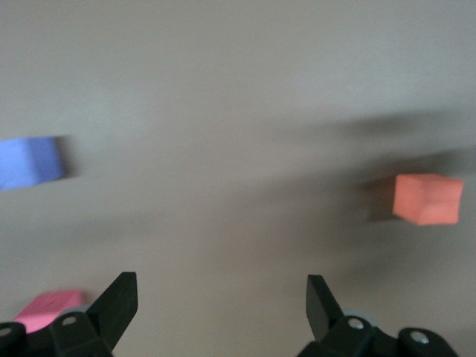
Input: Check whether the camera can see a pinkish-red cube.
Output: yes
